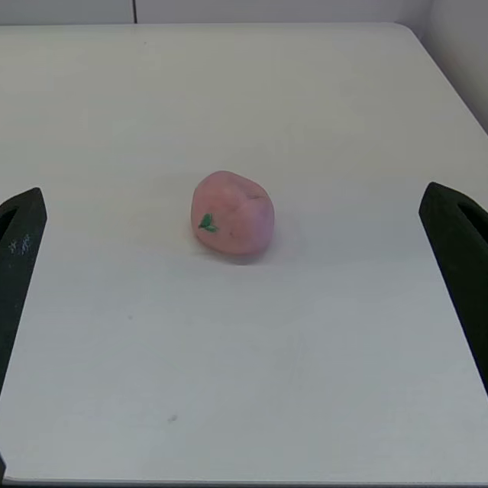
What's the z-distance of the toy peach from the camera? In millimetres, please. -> 315 millimetres
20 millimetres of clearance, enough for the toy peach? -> no
